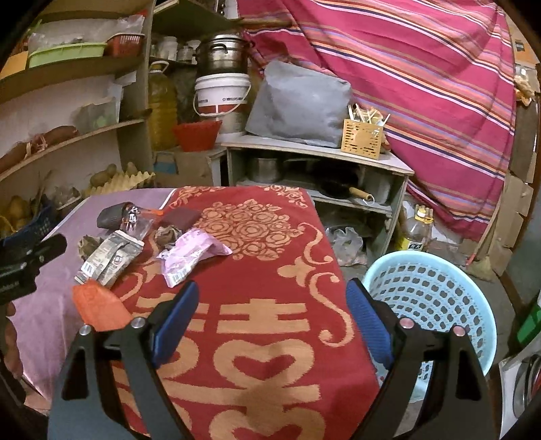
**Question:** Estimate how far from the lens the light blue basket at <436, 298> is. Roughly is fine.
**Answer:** around 280 mm

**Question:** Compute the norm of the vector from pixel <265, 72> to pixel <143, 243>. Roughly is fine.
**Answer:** around 872 mm

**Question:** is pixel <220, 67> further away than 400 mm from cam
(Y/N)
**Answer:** Y

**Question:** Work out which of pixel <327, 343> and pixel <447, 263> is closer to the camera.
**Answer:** pixel <327, 343>

